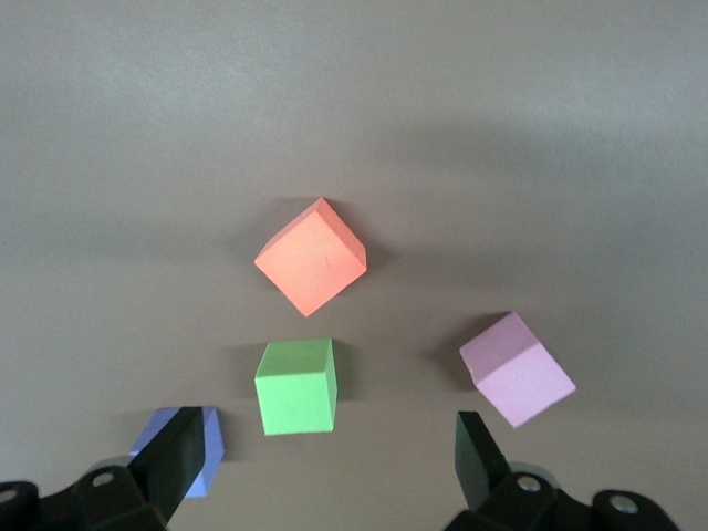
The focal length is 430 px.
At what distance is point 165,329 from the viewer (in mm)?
407

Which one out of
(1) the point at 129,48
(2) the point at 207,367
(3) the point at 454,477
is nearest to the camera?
(1) the point at 129,48

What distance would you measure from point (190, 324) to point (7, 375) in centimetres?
20.0

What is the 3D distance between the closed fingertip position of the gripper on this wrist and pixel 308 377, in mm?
197

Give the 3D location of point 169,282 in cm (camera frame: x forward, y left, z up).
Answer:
(39.0, 17.1, -1.1)

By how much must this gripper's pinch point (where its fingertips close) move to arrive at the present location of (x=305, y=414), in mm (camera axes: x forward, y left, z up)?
(204, 34, -61)

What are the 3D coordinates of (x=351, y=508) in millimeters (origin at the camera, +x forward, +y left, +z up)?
(485, 7, -271)

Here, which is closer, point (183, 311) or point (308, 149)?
point (308, 149)

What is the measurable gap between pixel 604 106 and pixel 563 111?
1.27 inches

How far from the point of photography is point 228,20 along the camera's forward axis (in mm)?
318

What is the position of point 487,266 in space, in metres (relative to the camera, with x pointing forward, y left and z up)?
(0.385, -0.116, 0.004)

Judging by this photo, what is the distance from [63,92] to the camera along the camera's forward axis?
335mm

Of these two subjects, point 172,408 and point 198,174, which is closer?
point 198,174

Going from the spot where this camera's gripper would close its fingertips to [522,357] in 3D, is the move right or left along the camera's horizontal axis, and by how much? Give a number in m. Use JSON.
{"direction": "right", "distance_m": 0.145}

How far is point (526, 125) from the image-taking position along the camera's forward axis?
0.343 m

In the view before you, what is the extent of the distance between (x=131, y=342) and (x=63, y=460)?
177 millimetres

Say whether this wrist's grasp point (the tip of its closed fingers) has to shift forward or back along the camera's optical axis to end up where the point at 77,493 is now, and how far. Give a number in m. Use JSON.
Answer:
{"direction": "back", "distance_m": 0.066}

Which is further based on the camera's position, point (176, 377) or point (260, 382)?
point (176, 377)

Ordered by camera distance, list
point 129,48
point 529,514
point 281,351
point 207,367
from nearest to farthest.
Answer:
point 529,514, point 129,48, point 281,351, point 207,367

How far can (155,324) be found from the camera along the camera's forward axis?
0.405 m

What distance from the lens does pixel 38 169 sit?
0.355 m

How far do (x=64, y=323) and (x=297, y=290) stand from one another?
24.7cm

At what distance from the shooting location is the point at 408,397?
43.3cm

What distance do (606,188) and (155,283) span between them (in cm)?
40.5

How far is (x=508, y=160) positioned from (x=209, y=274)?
27.7 cm

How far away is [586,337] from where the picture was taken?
410 millimetres

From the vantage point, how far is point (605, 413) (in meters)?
0.440
